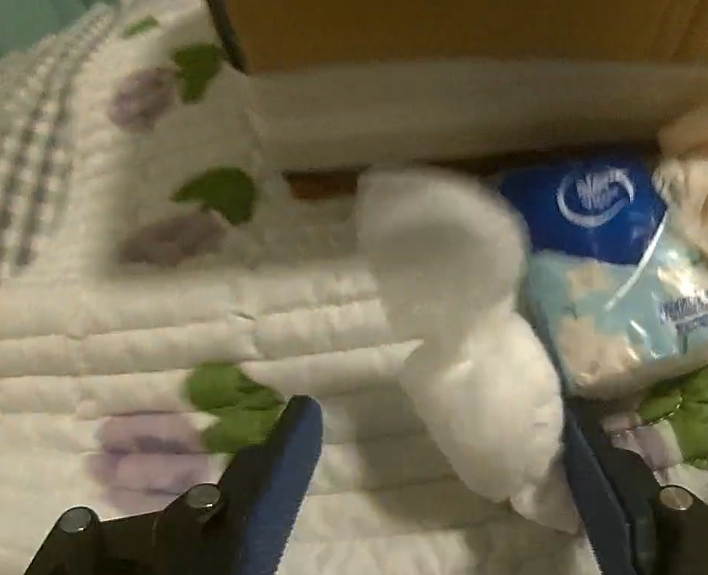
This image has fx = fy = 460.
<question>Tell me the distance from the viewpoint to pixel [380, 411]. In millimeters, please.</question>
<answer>123 millimeters</answer>
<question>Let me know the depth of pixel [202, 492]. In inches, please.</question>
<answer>3.1 inches</answer>
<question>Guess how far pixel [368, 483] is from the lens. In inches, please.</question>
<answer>4.4 inches</answer>
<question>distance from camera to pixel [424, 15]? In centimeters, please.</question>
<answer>10.0 centimeters</answer>
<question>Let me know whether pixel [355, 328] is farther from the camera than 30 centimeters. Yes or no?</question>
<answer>No</answer>
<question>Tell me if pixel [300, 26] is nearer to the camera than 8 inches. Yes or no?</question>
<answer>Yes</answer>
